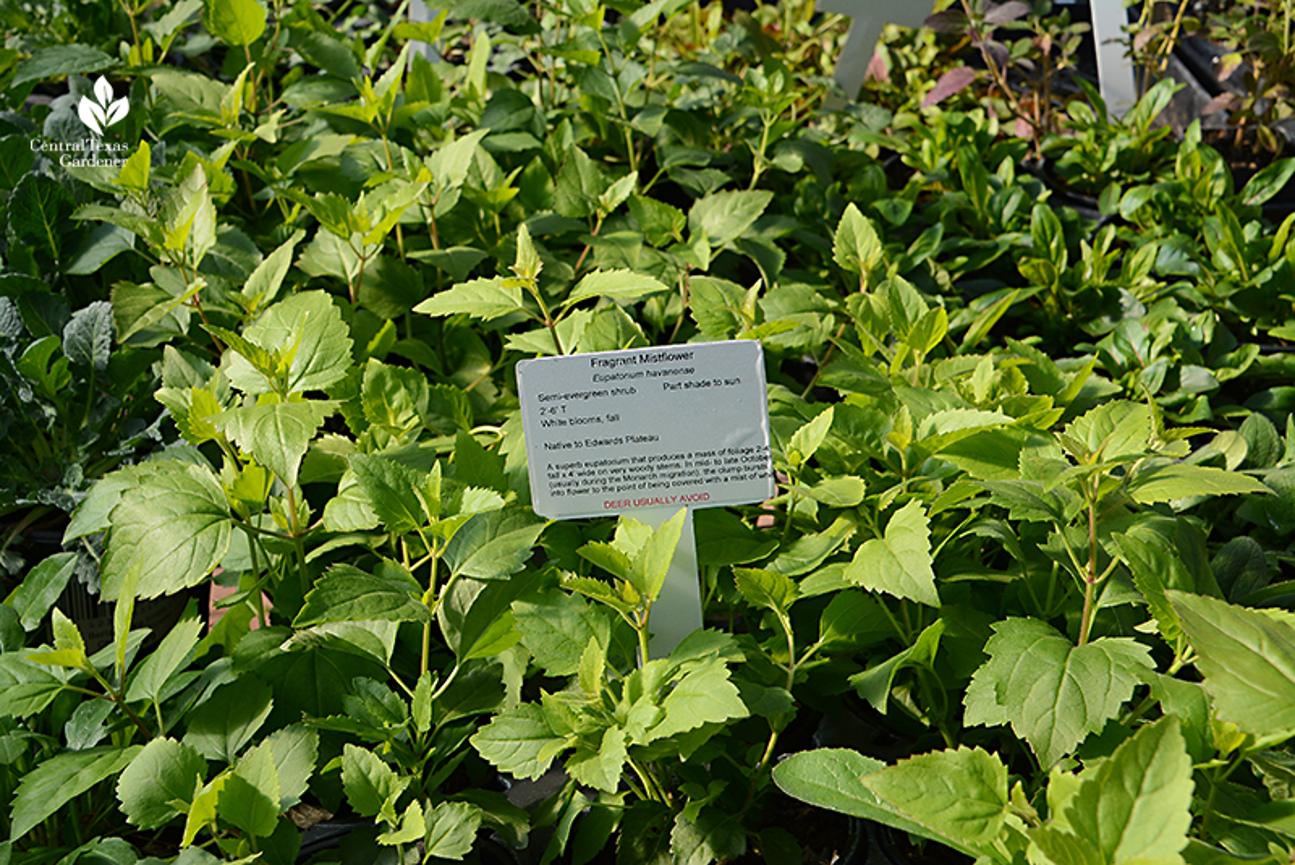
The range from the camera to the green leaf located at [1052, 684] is 0.59 m.
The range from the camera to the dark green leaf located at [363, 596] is 0.64 m.
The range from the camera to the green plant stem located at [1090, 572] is 0.62 m.
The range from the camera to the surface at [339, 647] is 0.67 m.
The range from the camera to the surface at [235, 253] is 0.94 m.
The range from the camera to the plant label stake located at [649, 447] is 0.65 m.
